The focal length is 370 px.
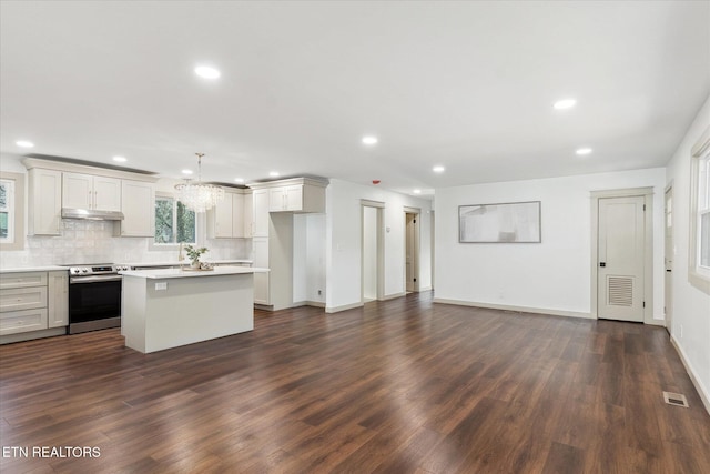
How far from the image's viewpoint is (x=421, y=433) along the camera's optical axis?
246 centimetres

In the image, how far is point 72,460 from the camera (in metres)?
2.16

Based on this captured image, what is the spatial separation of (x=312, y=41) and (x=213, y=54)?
66cm

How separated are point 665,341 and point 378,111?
472cm

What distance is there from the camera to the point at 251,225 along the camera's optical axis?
24.6 ft

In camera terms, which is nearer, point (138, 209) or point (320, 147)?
point (320, 147)

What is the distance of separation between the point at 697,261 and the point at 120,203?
23.9ft

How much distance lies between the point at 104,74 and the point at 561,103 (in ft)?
11.7

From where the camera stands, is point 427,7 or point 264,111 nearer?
point 427,7

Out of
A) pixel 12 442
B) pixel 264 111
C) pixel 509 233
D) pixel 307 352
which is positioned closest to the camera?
pixel 12 442

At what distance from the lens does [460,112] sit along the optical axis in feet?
11.0

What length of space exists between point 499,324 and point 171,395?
4624 millimetres

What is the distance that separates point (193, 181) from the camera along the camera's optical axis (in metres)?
6.91

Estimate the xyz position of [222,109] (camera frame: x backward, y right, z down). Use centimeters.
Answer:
(-330, -118, -114)

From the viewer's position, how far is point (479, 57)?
7.77 ft

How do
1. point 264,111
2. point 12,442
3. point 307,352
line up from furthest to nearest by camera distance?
1. point 307,352
2. point 264,111
3. point 12,442

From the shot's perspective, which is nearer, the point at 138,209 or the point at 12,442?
the point at 12,442

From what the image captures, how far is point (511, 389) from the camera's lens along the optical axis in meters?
3.23

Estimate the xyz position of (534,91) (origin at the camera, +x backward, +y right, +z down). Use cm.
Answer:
(-287, 139, -113)

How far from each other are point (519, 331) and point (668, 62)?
12.5 ft

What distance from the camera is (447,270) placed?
7691 mm

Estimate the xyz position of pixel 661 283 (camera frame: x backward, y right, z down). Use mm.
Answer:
(-5590, 4634, 704)

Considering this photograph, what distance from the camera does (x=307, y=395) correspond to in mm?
3078
